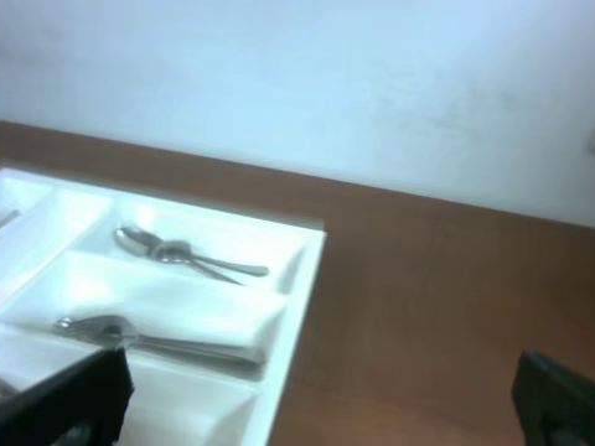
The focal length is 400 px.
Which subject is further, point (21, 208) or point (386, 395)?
point (21, 208)

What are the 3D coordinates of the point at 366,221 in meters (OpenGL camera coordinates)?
(0.106, 0.003, -0.610)

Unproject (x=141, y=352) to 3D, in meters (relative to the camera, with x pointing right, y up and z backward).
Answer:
(-0.145, -0.121, -0.384)

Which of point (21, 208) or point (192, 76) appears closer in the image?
point (21, 208)

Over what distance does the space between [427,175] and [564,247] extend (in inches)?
9.43

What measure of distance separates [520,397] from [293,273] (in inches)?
15.25

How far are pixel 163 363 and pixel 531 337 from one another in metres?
0.39

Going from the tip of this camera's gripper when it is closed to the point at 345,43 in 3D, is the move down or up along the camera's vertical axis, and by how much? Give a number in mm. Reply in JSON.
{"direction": "up", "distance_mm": 296}

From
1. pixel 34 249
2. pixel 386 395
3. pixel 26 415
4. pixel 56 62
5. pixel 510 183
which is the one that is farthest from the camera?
pixel 56 62

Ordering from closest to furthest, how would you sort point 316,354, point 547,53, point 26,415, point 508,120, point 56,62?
point 26,415 → point 316,354 → point 547,53 → point 508,120 → point 56,62

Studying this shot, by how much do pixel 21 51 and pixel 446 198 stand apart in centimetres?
76.8

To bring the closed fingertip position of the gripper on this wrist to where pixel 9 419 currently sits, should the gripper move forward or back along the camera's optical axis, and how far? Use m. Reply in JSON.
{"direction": "back", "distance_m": 0.031}

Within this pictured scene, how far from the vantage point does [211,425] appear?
337 millimetres

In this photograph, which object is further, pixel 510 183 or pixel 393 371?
pixel 510 183

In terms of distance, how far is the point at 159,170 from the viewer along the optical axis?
2.223ft

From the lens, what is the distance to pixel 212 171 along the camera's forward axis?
69.0 centimetres

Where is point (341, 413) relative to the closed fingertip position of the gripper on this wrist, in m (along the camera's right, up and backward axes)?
(0.035, -0.136, -0.263)

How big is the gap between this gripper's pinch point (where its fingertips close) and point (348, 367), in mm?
325

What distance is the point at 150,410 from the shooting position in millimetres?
343

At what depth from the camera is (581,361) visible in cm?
42.5

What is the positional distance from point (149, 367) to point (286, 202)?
35.6 cm

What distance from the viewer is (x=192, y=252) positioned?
0.50 metres

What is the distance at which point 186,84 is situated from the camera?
0.67m

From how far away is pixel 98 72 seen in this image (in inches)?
27.22

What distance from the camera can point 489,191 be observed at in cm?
66.0

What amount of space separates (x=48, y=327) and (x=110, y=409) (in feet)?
1.24

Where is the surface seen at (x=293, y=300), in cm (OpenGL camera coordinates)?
(-0.4, -7.7, -40.1)
